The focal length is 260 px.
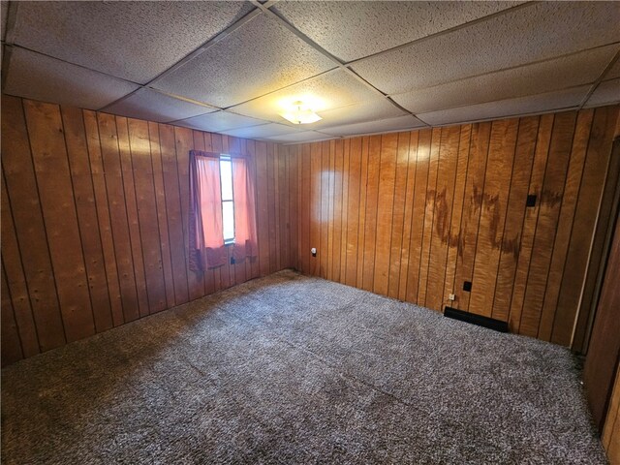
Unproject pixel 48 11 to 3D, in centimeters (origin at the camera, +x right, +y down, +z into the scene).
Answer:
(-102, -87, 100)

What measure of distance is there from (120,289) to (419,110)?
354 cm

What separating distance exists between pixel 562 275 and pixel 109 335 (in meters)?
4.50

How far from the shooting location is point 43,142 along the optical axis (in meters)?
2.19

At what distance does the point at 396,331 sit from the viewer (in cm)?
271

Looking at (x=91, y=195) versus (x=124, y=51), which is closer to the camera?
(x=124, y=51)

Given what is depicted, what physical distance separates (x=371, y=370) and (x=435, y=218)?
1.92 m

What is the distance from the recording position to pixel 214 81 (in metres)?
1.70

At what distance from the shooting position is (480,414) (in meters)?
1.73

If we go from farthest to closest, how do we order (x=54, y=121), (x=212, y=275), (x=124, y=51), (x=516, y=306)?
(x=212, y=275) → (x=516, y=306) → (x=54, y=121) → (x=124, y=51)

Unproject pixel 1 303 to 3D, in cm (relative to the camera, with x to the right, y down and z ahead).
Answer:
(-253, 58, 209)

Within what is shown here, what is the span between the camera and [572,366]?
2182 millimetres

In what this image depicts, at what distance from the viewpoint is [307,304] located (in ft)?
10.9

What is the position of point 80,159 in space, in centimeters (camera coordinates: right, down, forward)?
(-215, -69, 240)

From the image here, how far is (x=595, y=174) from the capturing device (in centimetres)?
224

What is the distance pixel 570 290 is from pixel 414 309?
4.81 ft

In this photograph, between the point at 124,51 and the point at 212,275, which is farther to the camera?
the point at 212,275

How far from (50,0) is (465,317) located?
386 cm

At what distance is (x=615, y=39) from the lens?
1168mm

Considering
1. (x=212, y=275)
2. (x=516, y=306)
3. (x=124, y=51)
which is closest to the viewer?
(x=124, y=51)

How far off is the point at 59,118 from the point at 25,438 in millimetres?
2403

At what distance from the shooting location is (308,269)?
4.52m

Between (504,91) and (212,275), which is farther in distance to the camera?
(212,275)
